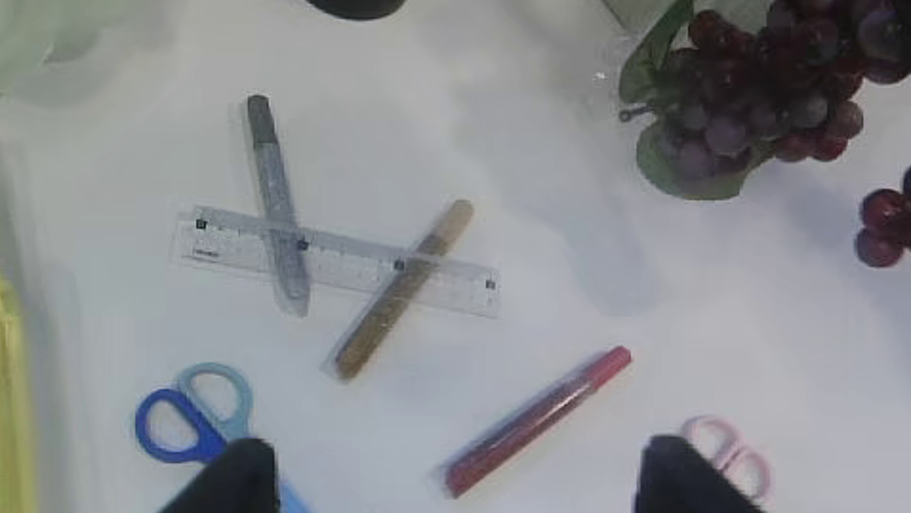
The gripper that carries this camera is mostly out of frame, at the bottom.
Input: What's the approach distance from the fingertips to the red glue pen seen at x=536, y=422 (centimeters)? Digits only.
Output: 30.1
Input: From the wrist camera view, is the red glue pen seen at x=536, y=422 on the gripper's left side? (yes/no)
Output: No
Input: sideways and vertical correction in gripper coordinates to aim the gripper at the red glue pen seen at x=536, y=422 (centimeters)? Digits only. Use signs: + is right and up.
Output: [4.2, -17.1]
